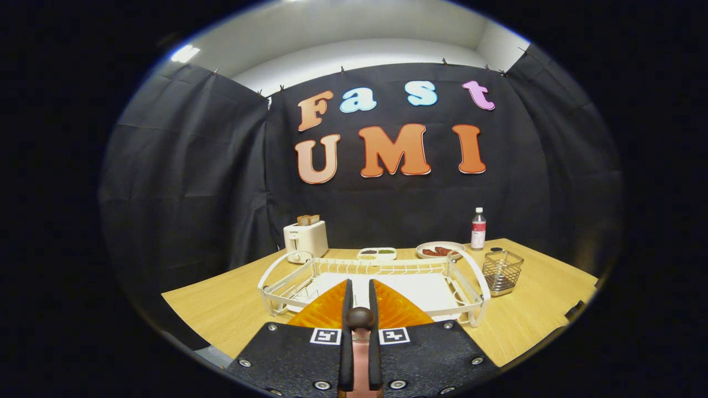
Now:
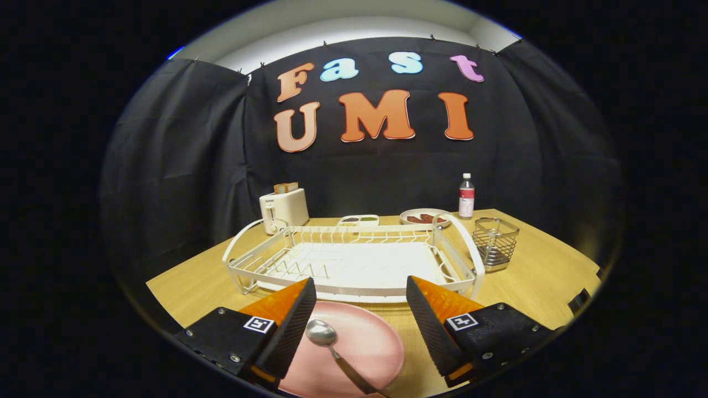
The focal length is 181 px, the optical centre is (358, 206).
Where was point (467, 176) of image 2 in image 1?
[479, 210]
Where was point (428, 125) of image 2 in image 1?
[443, 159]
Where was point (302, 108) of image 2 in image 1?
[323, 140]
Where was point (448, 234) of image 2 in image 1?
[460, 265]
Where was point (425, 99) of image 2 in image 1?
[440, 132]
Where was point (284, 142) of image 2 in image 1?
[305, 173]
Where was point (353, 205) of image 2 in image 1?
[370, 237]
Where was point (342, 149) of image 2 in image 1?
[361, 183]
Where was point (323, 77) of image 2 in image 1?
[342, 108]
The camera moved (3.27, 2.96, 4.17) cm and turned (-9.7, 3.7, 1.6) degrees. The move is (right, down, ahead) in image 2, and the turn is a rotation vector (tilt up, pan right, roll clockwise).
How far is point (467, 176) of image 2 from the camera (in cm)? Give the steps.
In image 1: (479, 210)
Lens distortion: too large to triangulate
Estimated depth ≈ 59.5 cm
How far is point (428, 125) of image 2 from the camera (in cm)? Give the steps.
In image 1: (443, 159)
Lens distortion: too large to triangulate
Estimated depth ≈ 73.4 cm
